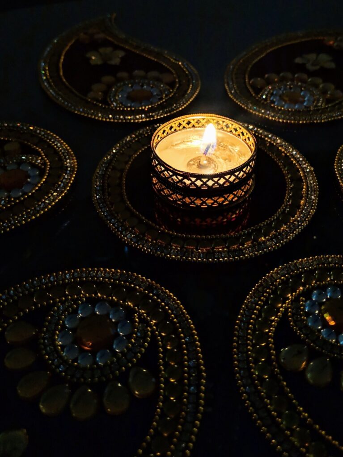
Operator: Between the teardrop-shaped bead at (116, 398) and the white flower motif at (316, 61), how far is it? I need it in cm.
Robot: 20.6 cm
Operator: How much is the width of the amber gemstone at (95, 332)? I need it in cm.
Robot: 1.2 cm
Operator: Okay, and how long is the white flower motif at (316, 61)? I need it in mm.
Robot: 20 mm
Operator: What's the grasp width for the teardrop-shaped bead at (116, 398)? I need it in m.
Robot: 0.008 m
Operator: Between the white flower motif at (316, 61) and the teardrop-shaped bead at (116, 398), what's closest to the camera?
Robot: the teardrop-shaped bead
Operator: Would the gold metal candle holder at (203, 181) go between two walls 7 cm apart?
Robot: yes
